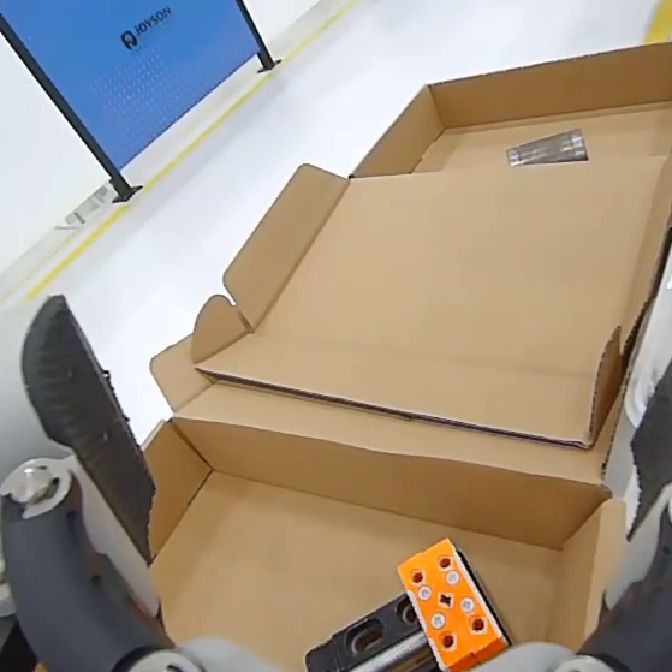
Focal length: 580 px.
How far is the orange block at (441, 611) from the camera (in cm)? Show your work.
True size ≈ 3.2 cm
Edge pixels: (420, 623), (479, 592)
Apparent size = √((479 − 420)² + (623 − 592)²) = 67 px
Depth = focal length × true size / apparent size = 580 × 3.2 / 67 = 27.7 cm
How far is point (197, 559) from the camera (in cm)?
40.5
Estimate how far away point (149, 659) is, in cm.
6.3
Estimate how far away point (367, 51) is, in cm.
333.8
